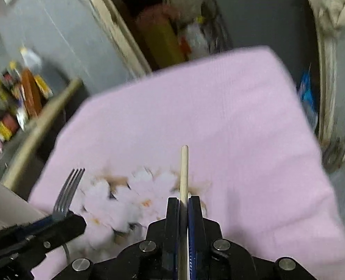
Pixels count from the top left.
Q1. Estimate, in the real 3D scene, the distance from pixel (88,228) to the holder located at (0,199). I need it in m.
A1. 0.120 m.

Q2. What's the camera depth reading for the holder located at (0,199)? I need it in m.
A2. 0.191 m.

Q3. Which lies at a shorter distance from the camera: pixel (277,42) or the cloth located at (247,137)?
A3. The cloth located at (247,137).

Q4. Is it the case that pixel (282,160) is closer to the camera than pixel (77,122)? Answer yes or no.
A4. Yes.

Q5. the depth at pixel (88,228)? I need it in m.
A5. 0.233 m.

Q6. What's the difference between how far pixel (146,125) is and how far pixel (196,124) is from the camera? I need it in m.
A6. 0.044 m.

